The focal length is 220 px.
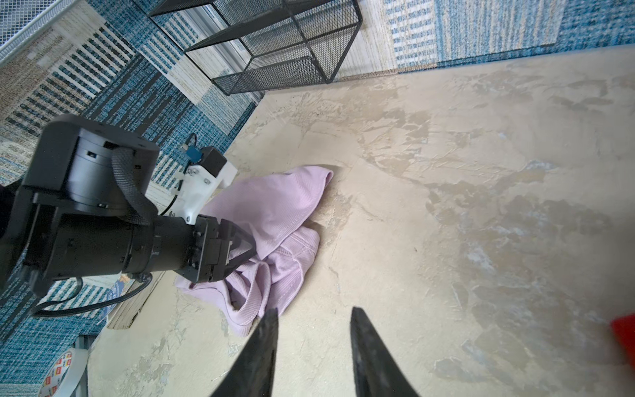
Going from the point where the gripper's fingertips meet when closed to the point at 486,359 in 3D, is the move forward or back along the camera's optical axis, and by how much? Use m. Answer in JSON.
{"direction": "forward", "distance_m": 0.074}

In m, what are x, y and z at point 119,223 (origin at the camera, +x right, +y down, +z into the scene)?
(-0.175, 0.024, 0.201)

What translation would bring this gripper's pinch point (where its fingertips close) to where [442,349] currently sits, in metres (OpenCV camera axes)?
(0.107, 0.069, 0.089)

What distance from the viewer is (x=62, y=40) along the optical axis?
16.21 inches

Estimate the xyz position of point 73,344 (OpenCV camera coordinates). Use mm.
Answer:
(-553, 321, 513)

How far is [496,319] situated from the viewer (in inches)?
6.94

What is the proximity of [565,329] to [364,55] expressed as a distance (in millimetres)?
428

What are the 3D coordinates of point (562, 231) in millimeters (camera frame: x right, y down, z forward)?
(202, 27, 180)

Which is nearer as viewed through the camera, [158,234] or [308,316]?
[158,234]

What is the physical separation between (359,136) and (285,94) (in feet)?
0.980

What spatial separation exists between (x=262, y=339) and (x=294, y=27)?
509 millimetres

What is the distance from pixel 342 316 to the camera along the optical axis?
23.7 centimetres

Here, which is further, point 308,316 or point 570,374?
point 308,316

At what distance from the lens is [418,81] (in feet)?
1.133

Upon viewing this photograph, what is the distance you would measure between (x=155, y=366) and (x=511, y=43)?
667 millimetres

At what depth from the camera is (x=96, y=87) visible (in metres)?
0.454

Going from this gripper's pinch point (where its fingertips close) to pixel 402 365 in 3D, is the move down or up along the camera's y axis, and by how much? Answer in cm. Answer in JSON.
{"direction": "down", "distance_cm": 8.7}

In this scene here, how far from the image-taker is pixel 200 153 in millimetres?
277

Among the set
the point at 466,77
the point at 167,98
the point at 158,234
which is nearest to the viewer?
the point at 158,234

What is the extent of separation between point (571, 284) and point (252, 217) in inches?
13.14

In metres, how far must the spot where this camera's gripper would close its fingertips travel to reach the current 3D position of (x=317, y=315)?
0.175

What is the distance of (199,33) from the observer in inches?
22.24

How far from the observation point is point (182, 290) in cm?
39.5

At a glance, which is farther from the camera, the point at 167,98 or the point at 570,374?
the point at 167,98

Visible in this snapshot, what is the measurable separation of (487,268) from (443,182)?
0.304 feet

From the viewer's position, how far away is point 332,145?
379mm

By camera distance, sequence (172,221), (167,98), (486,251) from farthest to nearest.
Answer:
(167,98) > (172,221) > (486,251)
